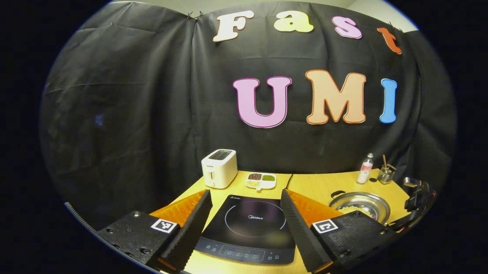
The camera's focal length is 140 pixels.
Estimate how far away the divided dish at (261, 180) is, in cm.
70.5
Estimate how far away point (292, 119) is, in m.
0.69
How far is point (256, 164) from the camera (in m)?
0.81
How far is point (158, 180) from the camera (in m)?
0.62
